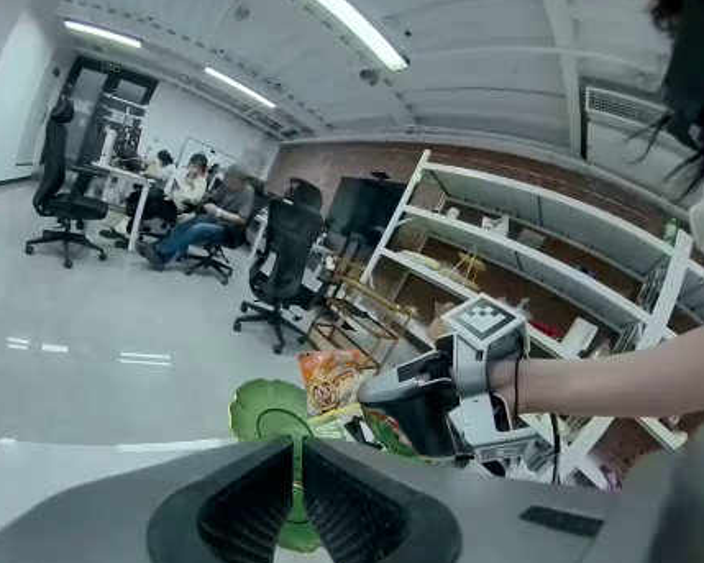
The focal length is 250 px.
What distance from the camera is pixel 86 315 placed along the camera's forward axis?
2.798 ft

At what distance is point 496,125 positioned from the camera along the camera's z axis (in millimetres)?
2463

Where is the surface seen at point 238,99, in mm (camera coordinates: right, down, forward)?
(-1909, -3483, 3834)

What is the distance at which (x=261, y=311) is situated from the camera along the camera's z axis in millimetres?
1875

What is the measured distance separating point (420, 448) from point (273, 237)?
1635 mm

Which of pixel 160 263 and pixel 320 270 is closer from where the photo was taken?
pixel 160 263

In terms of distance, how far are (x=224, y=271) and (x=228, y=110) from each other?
3.993 m

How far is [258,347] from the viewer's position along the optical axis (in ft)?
5.191

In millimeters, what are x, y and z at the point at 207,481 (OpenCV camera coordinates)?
(-44, 65, 56)

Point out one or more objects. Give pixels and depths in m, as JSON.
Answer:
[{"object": "packet", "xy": [332, 376], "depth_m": 0.288}]

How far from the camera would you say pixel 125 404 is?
0.629 meters

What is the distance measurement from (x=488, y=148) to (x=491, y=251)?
4.136 ft

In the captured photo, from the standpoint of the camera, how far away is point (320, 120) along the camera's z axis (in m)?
4.288

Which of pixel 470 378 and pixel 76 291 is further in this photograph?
pixel 76 291

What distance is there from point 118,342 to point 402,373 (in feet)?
4.463

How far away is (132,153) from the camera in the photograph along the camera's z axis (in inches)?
62.01

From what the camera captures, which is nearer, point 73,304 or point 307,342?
point 73,304

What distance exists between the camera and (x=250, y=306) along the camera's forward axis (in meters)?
1.906
